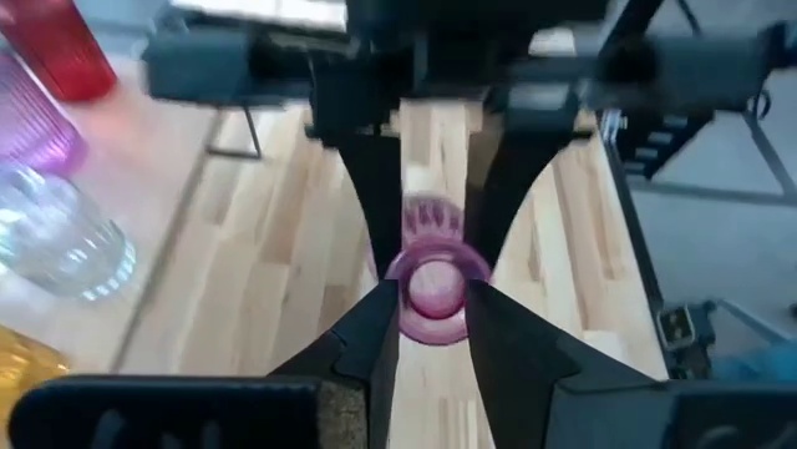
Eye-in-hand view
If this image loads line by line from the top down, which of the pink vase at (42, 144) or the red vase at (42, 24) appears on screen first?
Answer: the red vase
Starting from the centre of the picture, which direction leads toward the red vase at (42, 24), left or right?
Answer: left
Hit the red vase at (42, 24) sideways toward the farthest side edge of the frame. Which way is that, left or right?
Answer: right
